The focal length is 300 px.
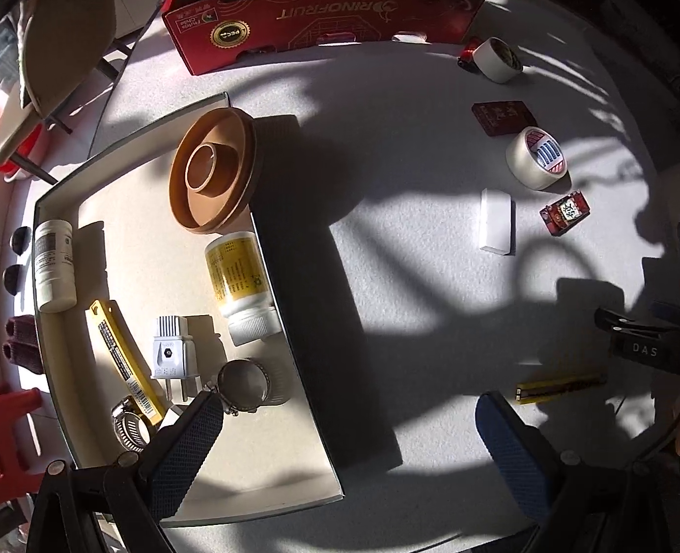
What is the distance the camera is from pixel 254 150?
0.151 metres

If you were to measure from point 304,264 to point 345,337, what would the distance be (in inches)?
2.19

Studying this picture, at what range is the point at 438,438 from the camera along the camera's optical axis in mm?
186

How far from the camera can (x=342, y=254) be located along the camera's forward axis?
0.669 feet

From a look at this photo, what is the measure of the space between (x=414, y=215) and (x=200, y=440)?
190mm

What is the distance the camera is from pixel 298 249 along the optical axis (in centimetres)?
20.3

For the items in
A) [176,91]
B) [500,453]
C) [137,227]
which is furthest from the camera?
[176,91]

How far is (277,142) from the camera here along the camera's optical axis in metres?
0.216

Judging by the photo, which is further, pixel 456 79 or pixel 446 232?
pixel 456 79

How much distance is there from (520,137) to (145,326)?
328 millimetres

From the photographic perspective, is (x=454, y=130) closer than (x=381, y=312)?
No

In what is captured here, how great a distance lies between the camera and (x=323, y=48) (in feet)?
0.776

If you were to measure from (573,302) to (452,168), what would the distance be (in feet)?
0.519

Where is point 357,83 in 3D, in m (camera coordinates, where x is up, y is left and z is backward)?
(0.173, -0.014, -0.230)

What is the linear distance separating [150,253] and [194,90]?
0.162 meters

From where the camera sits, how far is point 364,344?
7.69 inches

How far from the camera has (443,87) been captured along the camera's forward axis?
0.235m

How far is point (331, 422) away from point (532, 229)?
0.221 metres

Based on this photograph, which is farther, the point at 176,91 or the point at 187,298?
the point at 176,91

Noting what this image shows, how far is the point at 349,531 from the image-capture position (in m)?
0.170

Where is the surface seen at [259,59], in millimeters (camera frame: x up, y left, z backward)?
(214, 79, -231)

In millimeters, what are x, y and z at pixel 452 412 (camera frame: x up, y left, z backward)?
(-96, -81, -190)

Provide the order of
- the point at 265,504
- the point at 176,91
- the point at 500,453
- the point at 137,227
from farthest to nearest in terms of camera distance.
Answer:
the point at 176,91, the point at 137,227, the point at 265,504, the point at 500,453
